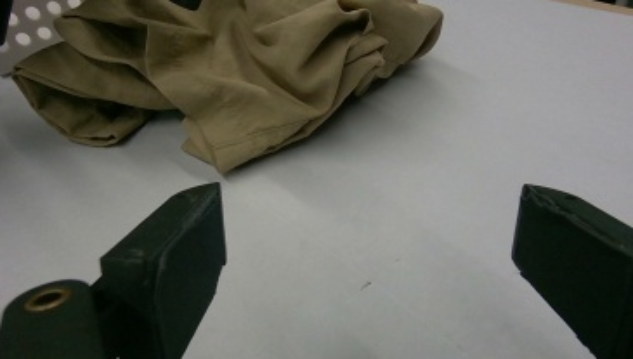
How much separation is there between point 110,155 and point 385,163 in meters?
0.162

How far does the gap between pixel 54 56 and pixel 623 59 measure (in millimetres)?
395

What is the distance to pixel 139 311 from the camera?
6.6cm

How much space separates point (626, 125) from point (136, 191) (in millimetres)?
291

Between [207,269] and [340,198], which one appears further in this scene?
[340,198]

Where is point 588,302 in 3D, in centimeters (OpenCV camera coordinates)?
(5.5, 2.5, 7.3)

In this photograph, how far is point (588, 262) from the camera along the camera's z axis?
7.2 cm

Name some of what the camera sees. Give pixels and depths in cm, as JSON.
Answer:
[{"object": "cloth", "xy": [229, 58], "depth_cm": 21.2}]

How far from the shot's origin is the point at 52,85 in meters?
0.223

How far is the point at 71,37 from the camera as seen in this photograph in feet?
0.711

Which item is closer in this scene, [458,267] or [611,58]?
[458,267]

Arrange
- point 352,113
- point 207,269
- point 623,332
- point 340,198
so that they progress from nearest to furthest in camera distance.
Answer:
point 623,332 → point 207,269 → point 340,198 → point 352,113

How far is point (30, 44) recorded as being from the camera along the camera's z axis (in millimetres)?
303

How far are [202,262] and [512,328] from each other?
4.73 inches

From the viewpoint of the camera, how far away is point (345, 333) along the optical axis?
0.467 ft

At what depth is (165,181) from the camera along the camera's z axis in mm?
209

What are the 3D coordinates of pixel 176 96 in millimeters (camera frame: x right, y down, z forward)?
(-74, -44, 203)

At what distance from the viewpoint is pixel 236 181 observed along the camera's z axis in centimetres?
20.6
